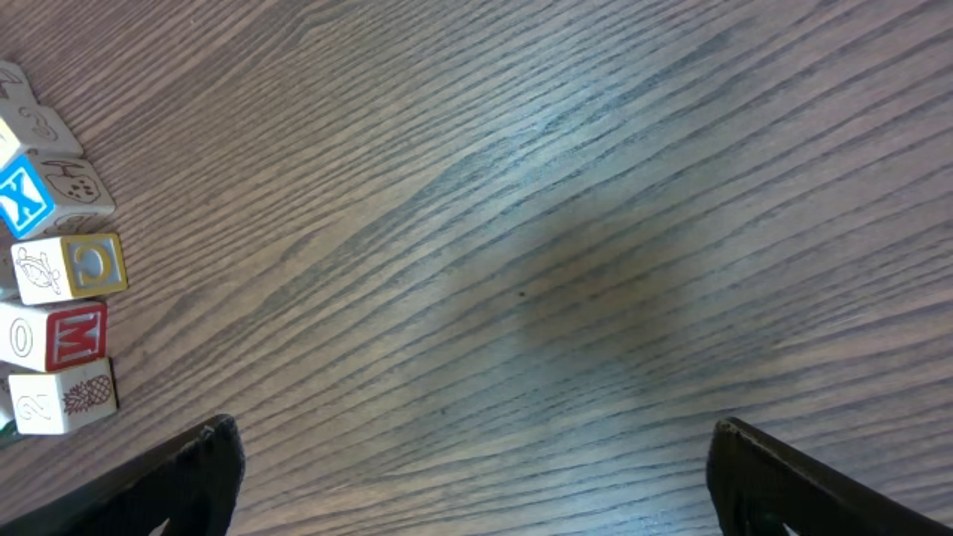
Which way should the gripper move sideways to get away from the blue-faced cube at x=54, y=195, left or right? right
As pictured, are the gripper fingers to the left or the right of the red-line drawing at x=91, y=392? right
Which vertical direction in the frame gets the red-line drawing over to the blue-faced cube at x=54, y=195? up
